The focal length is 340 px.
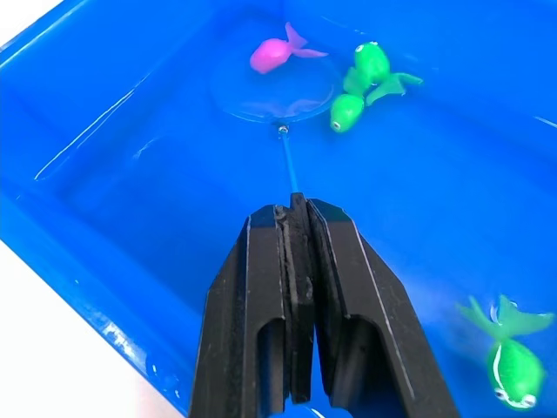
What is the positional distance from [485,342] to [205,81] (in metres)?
0.19

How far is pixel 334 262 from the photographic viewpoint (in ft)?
0.21

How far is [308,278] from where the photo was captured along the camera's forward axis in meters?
0.07

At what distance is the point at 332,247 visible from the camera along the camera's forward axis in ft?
0.22

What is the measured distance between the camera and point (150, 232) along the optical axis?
16.3 cm

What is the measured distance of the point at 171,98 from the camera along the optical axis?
19.1cm

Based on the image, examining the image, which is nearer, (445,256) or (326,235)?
(326,235)

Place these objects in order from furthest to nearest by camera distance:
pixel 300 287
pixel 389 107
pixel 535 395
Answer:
1. pixel 389 107
2. pixel 535 395
3. pixel 300 287

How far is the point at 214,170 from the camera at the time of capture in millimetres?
174

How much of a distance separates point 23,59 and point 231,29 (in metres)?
0.12

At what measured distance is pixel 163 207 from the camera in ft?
0.55

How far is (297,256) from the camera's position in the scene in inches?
2.81

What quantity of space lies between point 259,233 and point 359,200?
106 millimetres

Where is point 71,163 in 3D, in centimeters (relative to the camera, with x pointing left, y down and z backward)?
(10.8, -2.2, -17.6)

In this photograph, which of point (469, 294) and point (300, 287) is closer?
point (300, 287)

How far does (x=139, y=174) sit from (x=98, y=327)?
0.10m

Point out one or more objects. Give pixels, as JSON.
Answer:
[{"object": "small net", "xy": [271, 91]}, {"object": "tub", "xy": [79, 252]}]

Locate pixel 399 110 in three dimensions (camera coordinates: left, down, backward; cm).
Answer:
(-6.7, -5.3, -18.6)
